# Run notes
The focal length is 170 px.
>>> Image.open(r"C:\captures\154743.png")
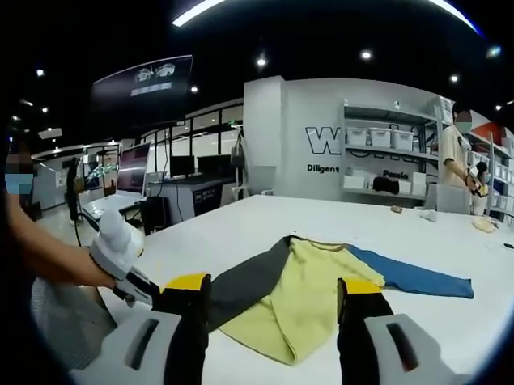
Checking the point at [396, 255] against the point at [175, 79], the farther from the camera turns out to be the point at [175, 79].
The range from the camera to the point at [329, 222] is 67.8 cm.
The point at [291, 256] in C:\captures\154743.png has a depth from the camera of 41.1 cm.
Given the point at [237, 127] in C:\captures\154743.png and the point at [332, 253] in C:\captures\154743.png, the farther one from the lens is the point at [237, 127] in C:\captures\154743.png.
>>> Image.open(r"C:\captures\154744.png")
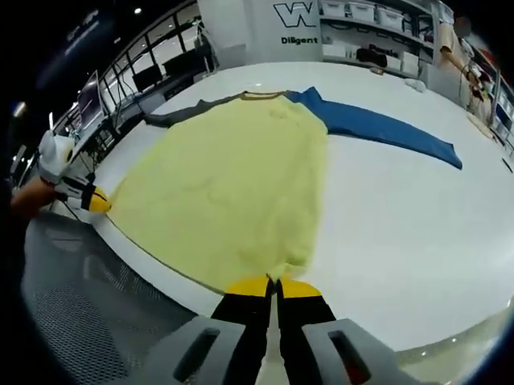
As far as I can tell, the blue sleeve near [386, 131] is 21.7 cm from the camera.
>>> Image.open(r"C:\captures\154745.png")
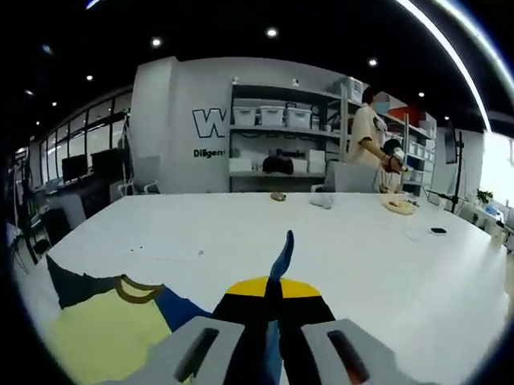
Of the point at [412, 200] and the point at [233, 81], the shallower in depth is the point at [412, 200].
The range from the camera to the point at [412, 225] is 54.3 cm.
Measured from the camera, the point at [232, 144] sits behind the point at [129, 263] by 212.5 cm.
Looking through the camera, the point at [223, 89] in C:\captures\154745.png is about 222.1 cm away.
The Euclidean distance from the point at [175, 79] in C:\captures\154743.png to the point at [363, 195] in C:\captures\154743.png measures 255.0 cm.
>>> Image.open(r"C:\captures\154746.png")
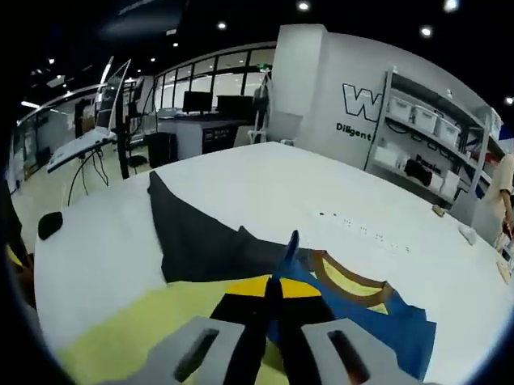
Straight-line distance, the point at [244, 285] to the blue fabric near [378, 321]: 18.4 cm.
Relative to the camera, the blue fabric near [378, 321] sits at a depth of 12.0 cm.
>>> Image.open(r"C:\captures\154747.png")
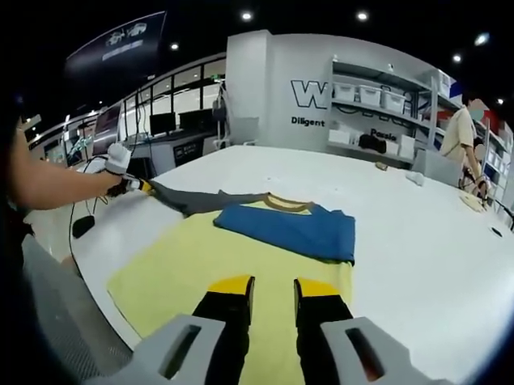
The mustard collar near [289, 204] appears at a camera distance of 42.3 cm.
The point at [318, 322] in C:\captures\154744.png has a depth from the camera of 5.3 cm.
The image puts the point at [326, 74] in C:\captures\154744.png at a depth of 50.3 cm.
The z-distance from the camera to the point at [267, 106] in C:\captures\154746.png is 217.6 cm.
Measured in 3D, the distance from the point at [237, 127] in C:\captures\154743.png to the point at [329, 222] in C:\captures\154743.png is 337.8 cm.
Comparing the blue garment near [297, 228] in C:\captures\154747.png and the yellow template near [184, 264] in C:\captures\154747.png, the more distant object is the blue garment.
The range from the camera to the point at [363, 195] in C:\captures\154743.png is 215.5 cm.
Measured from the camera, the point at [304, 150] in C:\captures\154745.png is 258.9 cm away.
